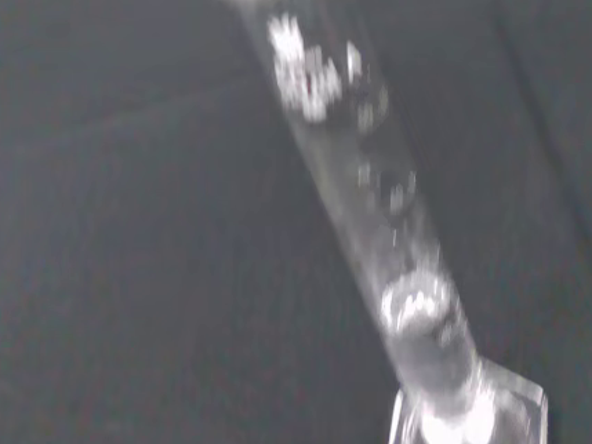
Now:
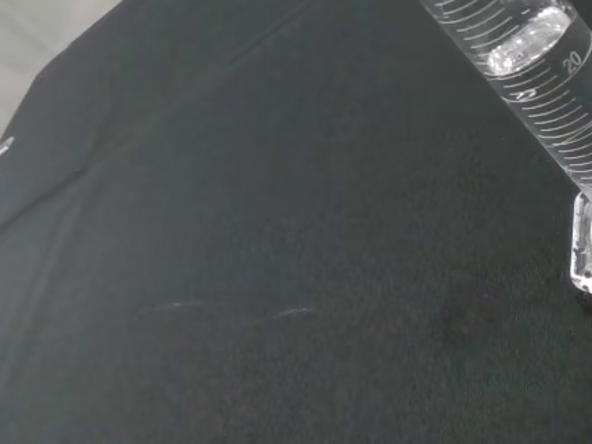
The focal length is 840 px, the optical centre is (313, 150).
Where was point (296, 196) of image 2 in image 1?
[131, 304]
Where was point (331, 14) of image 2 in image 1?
[186, 118]
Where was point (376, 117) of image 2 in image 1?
[221, 248]
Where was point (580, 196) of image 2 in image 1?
[400, 394]
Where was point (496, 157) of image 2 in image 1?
[330, 329]
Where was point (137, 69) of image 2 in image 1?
out of view
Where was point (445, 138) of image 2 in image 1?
[286, 293]
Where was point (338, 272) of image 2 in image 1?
[169, 399]
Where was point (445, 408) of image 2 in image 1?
out of view
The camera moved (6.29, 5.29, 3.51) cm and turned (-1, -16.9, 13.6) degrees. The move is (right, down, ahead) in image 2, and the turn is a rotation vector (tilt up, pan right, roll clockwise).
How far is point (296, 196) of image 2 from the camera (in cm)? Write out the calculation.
In image 1: (131, 304)
Lens distortion: small
Without the rotation = (131, 304) rotated by (1, 16.9, -13.6) degrees = (418, 296)
Parallax in x = 418 - 296 = 122 px
Pixels from centre = 418 - 313 = 105 px
Depth = (focal length * move right - pixels from centre * move ahead) / parallax = (840 * 6.29 - 105 * 3.51) / 122 = (5283.6 - 368.55) / 122 = 4915.05 / 122 = 40.3 cm
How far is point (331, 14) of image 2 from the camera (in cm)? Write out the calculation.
In image 1: (186, 118)
Lens distortion: small
Without the rotation = (186, 118) rotated by (1, 16.9, -13.6) degrees = (427, 105)
Parallax in x = 427 - 331 = 96 px
Pixels from centre = 427 - 313 = 114 px
Depth = (focal length * move right - pixels from centre * move ahead) / parallax = (840 * 6.29 - 114 * 3.51) / 96 = (5283.6 - 400.14) / 96 = 4883.46 / 96 = 50.9 cm
